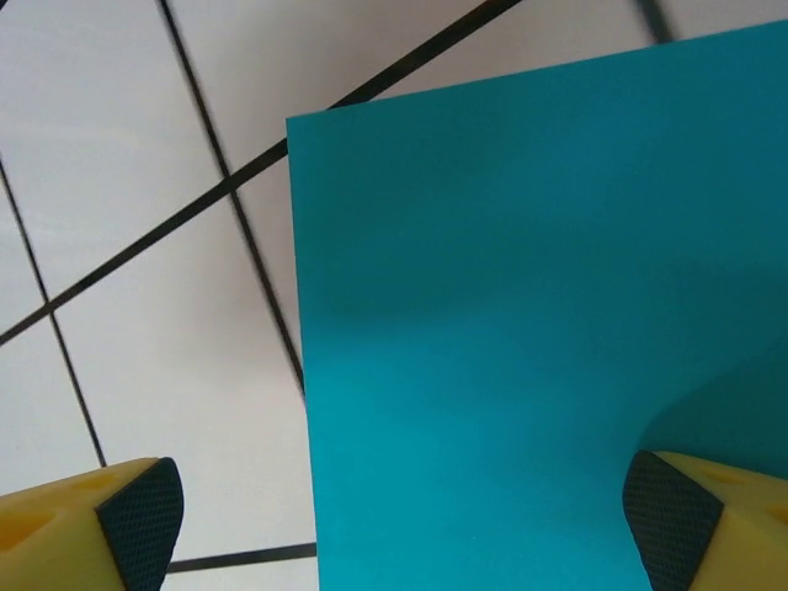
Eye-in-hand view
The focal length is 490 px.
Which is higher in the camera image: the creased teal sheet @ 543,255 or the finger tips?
The creased teal sheet @ 543,255
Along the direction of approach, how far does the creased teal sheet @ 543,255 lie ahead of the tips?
0.8 inches
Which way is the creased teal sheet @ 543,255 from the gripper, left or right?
Right
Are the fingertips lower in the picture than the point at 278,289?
Yes
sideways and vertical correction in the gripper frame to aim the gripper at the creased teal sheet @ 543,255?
Right: 1.1 inches / up: 1.5 inches
